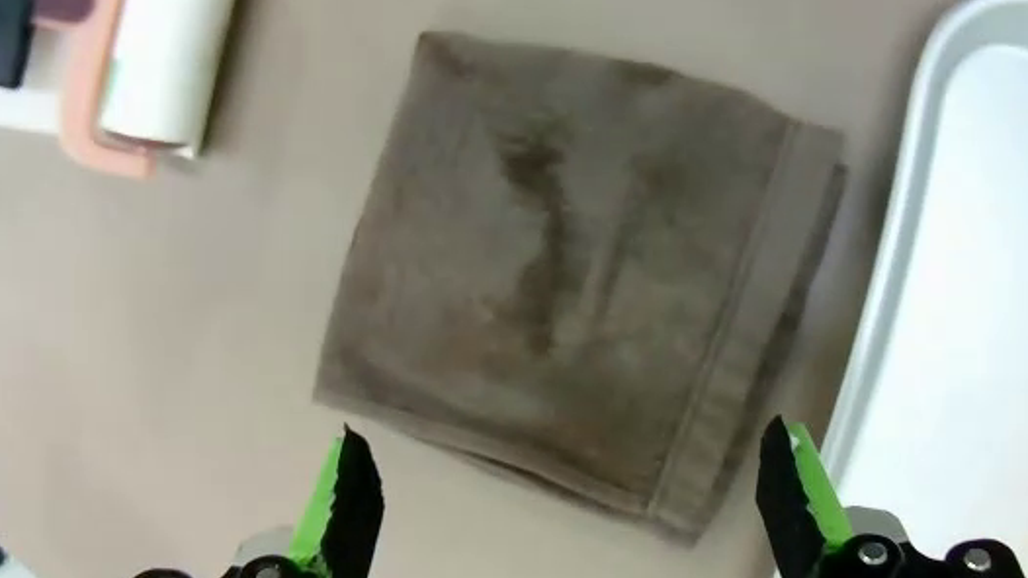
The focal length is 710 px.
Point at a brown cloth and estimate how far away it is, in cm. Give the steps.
Pixel: (559, 280)
Edges: (368, 196), (791, 343)
Size in pixels = √((791 - 368)² + (343 - 196)²) = 448 px
Real size ≈ 16.9 cm
Depth = focal length · real size / size in pixels = 710 · 16.9 / 448 = 26.8 cm
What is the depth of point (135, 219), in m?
0.328
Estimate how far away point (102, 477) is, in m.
0.345
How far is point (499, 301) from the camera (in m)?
0.266
